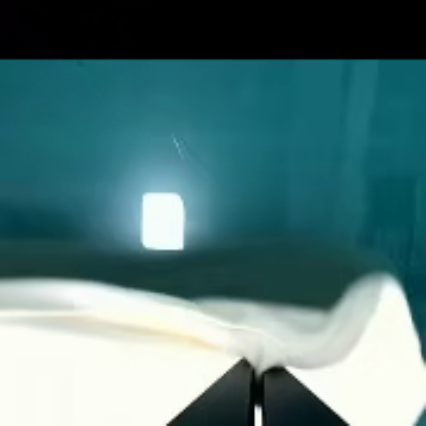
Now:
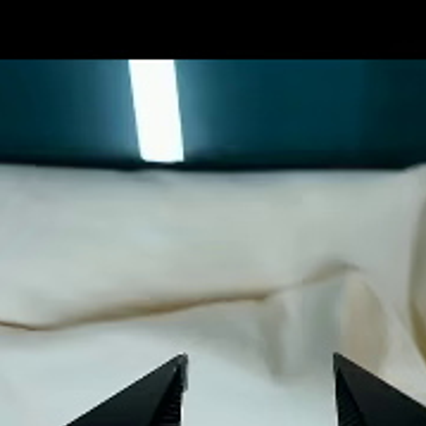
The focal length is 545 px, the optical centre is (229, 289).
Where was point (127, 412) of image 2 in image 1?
on the gripper
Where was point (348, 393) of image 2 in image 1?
on the gripper
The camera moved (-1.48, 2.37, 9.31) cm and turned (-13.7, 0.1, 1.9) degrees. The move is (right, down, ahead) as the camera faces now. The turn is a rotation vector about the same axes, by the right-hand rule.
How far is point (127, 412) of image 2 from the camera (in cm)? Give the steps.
In image 1: it moves with the camera, so can't triangulate
Depth by eye ≈ 12.3 cm
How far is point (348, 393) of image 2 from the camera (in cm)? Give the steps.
In image 1: it moves with the camera, so can't triangulate
Depth by eye ≈ 16.3 cm
